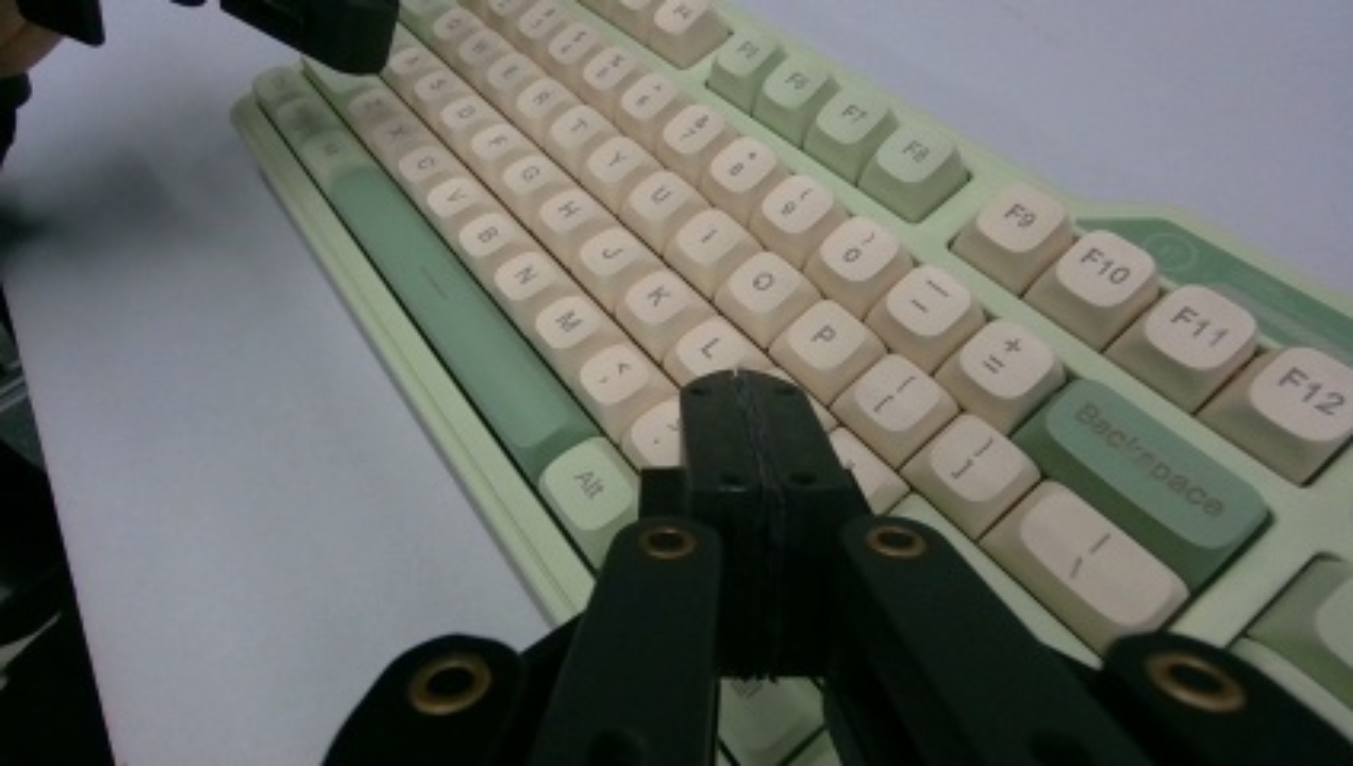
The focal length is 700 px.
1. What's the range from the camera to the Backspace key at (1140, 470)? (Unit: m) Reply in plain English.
Measured from the camera, the Backspace key at (1140, 470) is 0.116 metres away.
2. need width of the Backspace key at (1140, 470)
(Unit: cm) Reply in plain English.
To grasp the Backspace key at (1140, 470), the gripper must open about 1.8 centimetres.
